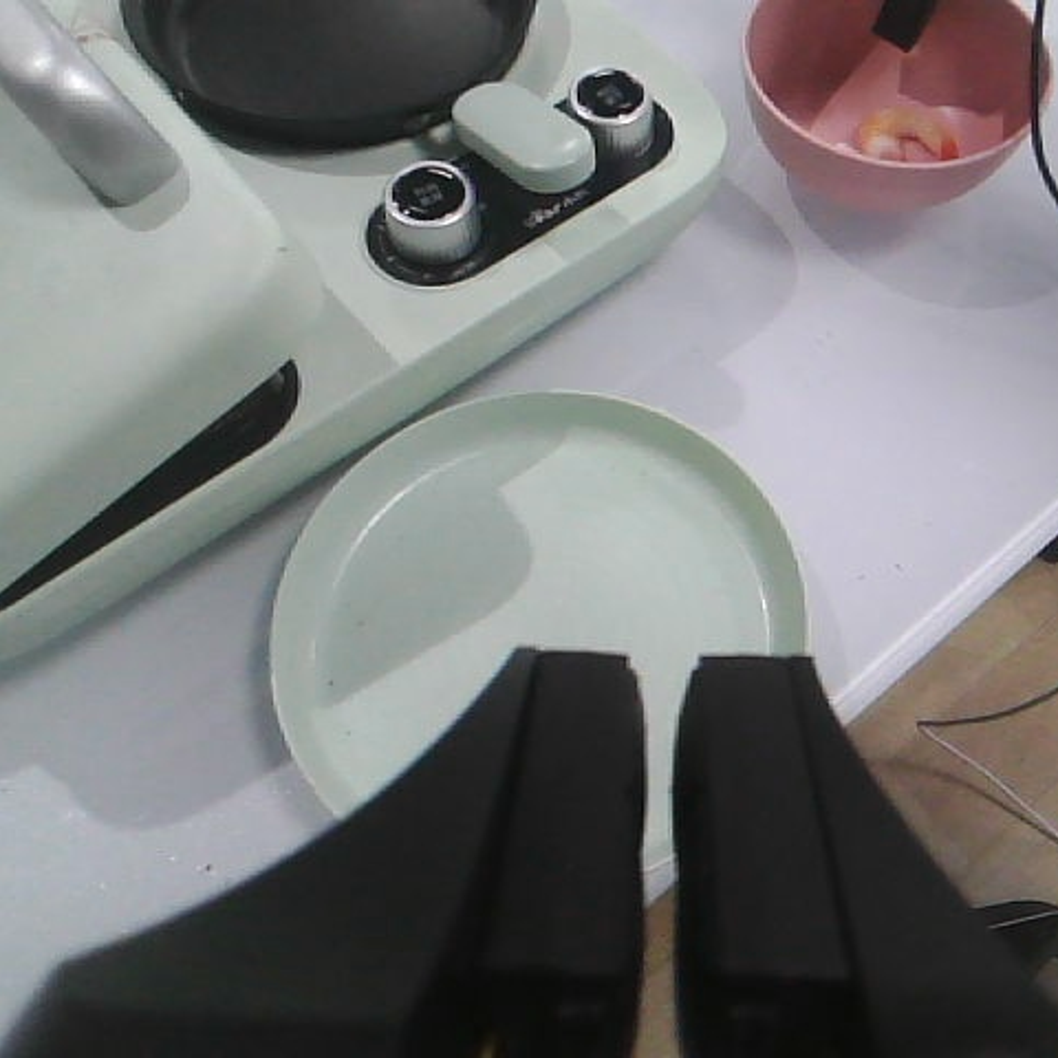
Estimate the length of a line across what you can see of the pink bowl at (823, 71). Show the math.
Real size ≈ 12.7 cm
Opposite edges: (750, 105), (1028, 105)
Size in the image = 1028 - 750 = 278 px
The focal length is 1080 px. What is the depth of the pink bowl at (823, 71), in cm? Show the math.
Distance from the camera = focal length × real size / size in the image = 1080 × 12.7 / 278 = 49.3 cm
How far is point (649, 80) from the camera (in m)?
0.450
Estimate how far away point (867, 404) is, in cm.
45.0
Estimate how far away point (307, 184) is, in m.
0.413
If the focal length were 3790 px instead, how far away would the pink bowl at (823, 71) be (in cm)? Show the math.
Distance from the camera = focal length × real size / size in the image = 3790 × 12.7 / 278 = 173.1 cm
